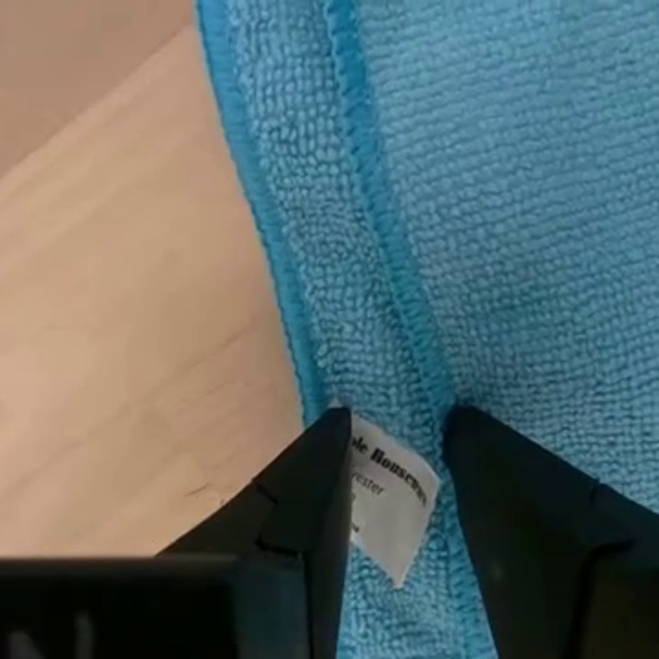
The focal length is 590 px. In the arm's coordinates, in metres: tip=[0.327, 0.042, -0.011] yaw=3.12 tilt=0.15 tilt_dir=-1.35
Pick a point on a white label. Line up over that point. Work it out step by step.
White label: pixel (396, 504)
Where the gripper would land: (396, 439)
Gap right in the picture: about 0.000 m
Gap up in the picture: about -0.011 m
Picture right, in the arm's axes = (cos(yaw), sin(yaw)) = (cos(3.12), sin(3.12)) = (-1.000, 0.022)
Picture up, in the arm's axes = (-sin(yaw), cos(yaw)) = (-0.022, -1.000)
Move = gap right * picture right + gap up * picture up = 0.000 * (-1.000, 0.022) + (-0.011) * (-0.022, -1.000) = (0.000, 0.011) m
New position = tip + move = (0.327, 0.042) + (0.000, 0.011) = (0.327, 0.053) m
Length of the move = sqrt(0.000^2 + 0.011^2) = 0.011 m
Lined up before moving (within 0.02 m)? 0.011 < 0.02, so yes
